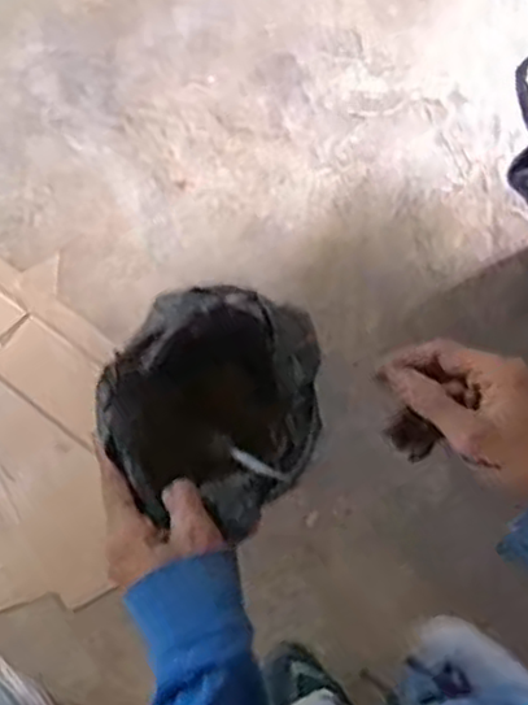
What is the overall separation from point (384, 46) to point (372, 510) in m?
0.988

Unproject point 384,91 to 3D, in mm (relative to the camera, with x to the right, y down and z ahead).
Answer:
(247, -536, 1809)

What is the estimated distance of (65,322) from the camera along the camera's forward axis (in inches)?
63.83

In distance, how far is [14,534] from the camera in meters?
1.482

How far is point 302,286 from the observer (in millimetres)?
1634

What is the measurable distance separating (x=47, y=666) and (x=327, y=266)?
0.911 metres

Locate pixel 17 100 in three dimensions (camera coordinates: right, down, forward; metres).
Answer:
(-0.517, -0.526, 1.780)

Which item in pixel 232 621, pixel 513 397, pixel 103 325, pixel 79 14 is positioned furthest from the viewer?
pixel 79 14

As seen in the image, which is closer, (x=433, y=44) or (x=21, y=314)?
(x=21, y=314)

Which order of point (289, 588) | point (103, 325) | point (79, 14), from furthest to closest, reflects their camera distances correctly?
point (79, 14) > point (103, 325) > point (289, 588)

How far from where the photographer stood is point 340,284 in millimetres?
1646

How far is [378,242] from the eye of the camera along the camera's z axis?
1686mm

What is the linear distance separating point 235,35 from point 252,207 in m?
0.426

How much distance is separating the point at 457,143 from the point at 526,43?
36.3 centimetres

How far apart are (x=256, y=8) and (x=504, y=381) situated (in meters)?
1.595

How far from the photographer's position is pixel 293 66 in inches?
72.17

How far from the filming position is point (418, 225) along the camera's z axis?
1.700 m

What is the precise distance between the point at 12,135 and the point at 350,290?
30.35 inches

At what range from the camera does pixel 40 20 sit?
73.09 inches

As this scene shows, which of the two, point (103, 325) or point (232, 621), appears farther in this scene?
point (103, 325)

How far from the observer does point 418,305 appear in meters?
1.638

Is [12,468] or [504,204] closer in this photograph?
[12,468]

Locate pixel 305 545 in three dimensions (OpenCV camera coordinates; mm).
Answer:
(74, 345, 1489)
